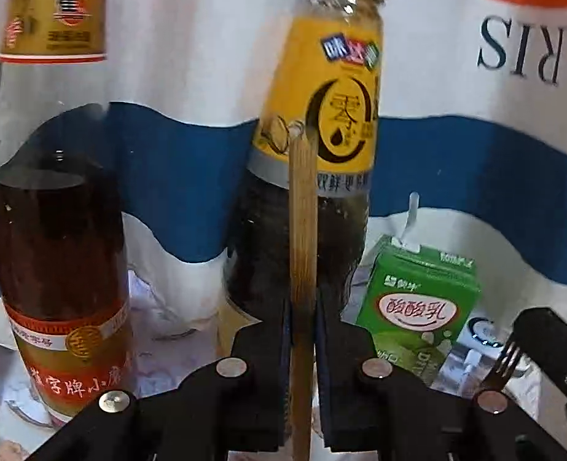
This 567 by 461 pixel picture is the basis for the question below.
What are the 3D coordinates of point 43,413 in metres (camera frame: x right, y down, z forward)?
(-0.144, 0.113, 0.174)

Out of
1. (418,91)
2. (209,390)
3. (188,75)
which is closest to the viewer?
(209,390)

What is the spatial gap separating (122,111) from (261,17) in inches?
3.13

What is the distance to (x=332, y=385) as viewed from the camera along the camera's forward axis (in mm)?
78

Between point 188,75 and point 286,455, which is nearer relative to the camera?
point 188,75

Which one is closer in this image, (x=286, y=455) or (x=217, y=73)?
(x=217, y=73)

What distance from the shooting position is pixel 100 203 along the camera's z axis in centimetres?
12.9

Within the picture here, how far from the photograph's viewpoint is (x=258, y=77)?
5.19 inches

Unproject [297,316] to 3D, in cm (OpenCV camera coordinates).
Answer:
(0.4, 2.6, 11.3)

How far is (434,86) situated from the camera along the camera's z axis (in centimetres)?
18.3

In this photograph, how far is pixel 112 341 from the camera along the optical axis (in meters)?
0.149

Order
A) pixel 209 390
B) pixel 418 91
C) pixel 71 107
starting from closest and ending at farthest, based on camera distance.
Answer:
pixel 209 390 → pixel 71 107 → pixel 418 91

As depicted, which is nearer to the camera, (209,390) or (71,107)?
(209,390)

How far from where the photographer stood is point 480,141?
0.209m

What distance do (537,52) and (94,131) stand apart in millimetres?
226

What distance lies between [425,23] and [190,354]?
251 millimetres

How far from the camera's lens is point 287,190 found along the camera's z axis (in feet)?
0.440

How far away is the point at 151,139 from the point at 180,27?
49mm

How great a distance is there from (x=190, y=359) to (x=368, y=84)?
0.209 m

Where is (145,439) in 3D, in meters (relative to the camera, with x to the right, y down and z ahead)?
(-0.029, 0.045, 0.068)

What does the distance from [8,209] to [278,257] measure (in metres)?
0.105

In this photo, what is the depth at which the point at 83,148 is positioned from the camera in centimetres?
11.9

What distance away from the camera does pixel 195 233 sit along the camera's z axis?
0.165 meters
